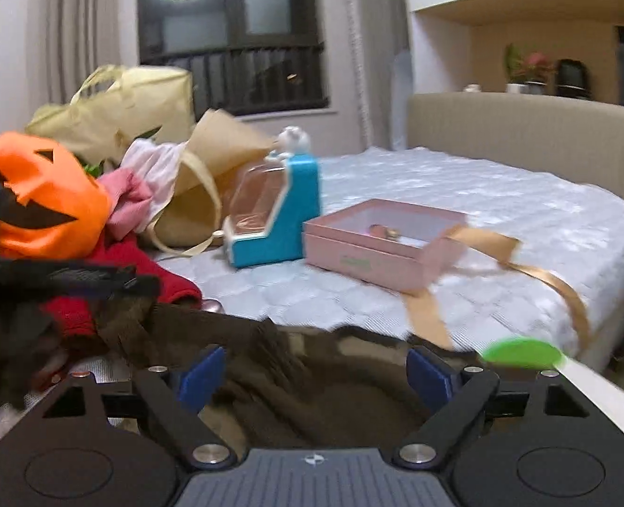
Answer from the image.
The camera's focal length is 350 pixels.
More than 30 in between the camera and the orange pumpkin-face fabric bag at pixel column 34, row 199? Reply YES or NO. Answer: NO
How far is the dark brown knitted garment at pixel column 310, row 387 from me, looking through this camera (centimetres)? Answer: 26.6
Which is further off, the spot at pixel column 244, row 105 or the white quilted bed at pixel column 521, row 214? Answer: spot at pixel column 244, row 105
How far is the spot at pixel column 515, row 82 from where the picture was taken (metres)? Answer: 1.406
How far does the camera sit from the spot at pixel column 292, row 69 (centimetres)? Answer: 229.4
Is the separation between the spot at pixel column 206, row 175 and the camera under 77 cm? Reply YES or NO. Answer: YES
